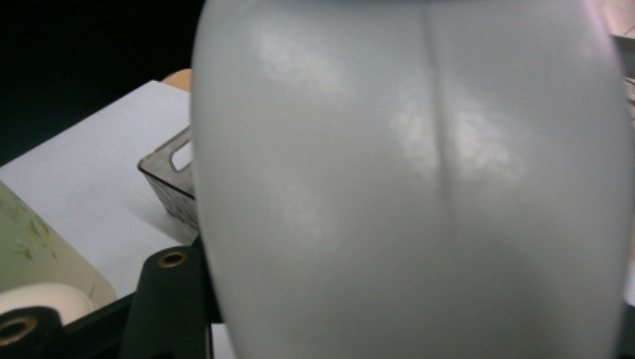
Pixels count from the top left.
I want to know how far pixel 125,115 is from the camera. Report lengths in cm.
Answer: 51 cm.
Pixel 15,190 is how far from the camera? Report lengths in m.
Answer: 0.41 m.
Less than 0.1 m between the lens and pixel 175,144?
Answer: No.
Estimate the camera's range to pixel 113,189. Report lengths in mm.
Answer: 405 mm.
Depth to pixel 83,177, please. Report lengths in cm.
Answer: 42 cm.
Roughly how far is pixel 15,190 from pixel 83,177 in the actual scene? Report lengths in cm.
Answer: 8 cm.
